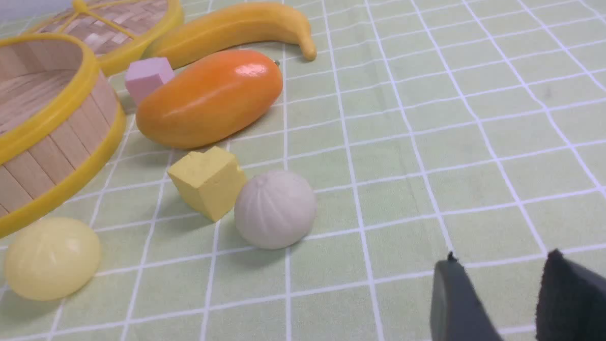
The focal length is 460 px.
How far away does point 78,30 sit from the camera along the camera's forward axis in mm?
559

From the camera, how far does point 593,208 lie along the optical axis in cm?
26.4

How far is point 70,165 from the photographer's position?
1.227ft

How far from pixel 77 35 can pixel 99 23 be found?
1.20 inches

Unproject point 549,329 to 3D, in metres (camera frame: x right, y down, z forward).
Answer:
(0.055, 0.036, 0.101)

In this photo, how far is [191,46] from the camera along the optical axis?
1.634 ft

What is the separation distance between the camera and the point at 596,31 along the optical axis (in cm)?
39.4

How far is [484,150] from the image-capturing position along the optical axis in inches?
12.49

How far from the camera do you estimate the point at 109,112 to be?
1.364 feet

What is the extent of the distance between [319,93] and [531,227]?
218 millimetres

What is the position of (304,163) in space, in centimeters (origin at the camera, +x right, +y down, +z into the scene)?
(0.1, -0.6, 34.7)

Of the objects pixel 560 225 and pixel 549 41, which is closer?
pixel 560 225

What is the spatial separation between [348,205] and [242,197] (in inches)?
2.86

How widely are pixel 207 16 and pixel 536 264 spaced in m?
0.41

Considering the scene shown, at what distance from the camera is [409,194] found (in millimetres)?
302

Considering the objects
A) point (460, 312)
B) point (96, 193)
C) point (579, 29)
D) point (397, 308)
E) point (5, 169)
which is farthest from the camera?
point (579, 29)

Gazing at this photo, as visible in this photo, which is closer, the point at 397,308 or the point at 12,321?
the point at 397,308

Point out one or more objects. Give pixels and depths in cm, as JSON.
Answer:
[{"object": "pleated bun", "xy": [275, 208], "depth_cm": 27.0}, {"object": "yellow bun", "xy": [53, 258], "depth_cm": 28.0}]
